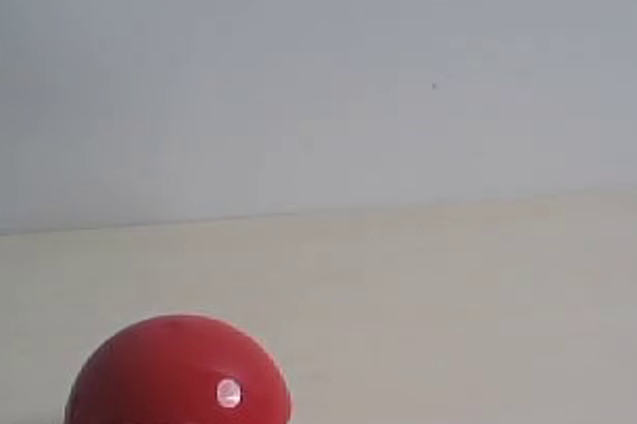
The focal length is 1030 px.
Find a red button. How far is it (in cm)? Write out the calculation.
Location: (182, 397)
Endpoints: (72, 396), (289, 396)
Span in the image = 289 - 72 = 217 px
Physical span ≈ 8.4 cm
Depth = focal length × physical span / span in the image = 1030 × 8.4 / 217 = 39.9 cm
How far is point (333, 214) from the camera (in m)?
0.676
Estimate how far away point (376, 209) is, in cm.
67.8
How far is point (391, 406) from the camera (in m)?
0.484
